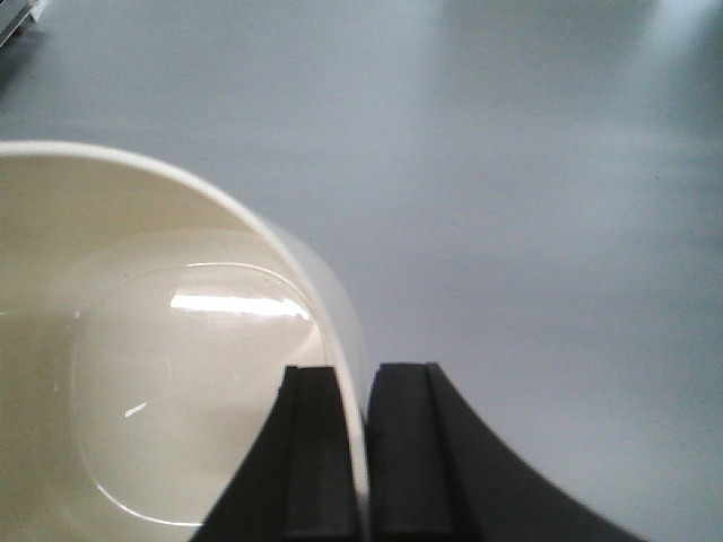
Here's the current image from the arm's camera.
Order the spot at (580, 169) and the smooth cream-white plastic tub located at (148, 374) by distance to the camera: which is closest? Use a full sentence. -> When the spot at (580, 169) and the smooth cream-white plastic tub located at (148, 374) are compared by distance to the camera, the closer is the smooth cream-white plastic tub located at (148, 374).
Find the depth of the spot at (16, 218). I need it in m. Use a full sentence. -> In this image, the depth of the spot at (16, 218) is roughly 0.14m.
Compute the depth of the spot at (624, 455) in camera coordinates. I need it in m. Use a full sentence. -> The estimated depth of the spot at (624, 455) from the camera is 1.07m.
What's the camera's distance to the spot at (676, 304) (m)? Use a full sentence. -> The range from the camera to the spot at (676, 304) is 1.29m.
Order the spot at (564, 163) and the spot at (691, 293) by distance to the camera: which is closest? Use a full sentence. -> When the spot at (564, 163) and the spot at (691, 293) are compared by distance to the camera, the closer is the spot at (691, 293).
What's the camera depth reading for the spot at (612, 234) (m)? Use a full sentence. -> The spot at (612, 234) sits 1.42m from the camera.
